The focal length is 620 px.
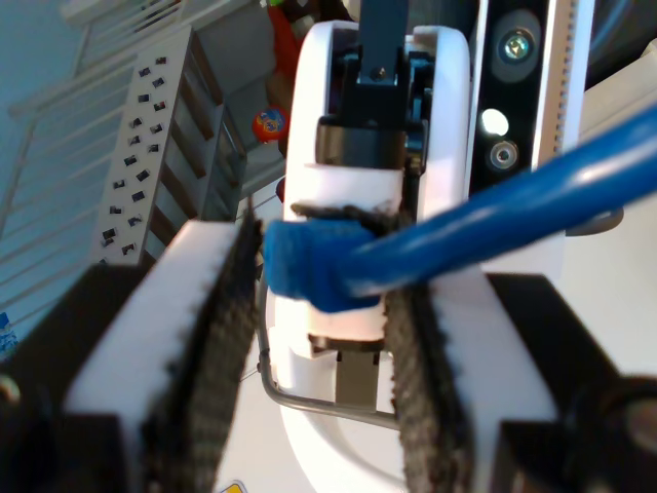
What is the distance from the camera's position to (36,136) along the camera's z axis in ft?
10.874

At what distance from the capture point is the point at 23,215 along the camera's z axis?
3.345m

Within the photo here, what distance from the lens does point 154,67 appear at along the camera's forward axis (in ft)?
10.900

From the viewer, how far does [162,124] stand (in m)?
3.290

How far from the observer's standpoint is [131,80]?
332.0 centimetres

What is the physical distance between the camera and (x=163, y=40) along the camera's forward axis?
3343mm

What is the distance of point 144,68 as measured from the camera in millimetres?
3319

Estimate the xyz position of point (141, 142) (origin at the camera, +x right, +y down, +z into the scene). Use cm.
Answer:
(-101.5, -53.2, 327.4)

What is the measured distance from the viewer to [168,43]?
3.343 meters

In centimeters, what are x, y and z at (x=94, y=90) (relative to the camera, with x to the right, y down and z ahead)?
(-127.2, -81.0, 332.5)

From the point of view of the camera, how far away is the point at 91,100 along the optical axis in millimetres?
3329

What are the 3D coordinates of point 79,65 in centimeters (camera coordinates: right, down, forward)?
(-135.0, -94.3, 331.7)
